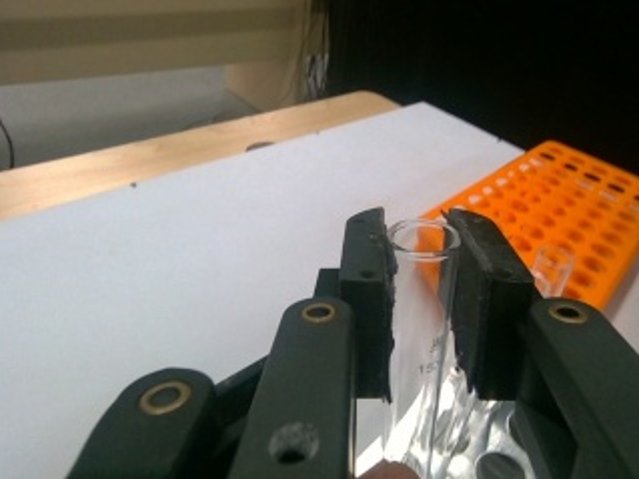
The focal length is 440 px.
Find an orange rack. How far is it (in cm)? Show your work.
Location: (559, 199)
Endpoints: (493, 173), (636, 254)
Size in pixels = sqrt((636 - 493)^2 + (254 - 173)^2) = 164 px
Real size ≈ 12.4 cm
Depth = focal length * real size / size in pixels = 440 * 12.4 / 164 = 33.3 cm
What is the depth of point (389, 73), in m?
1.41
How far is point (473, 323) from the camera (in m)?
0.08
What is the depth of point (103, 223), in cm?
31.2
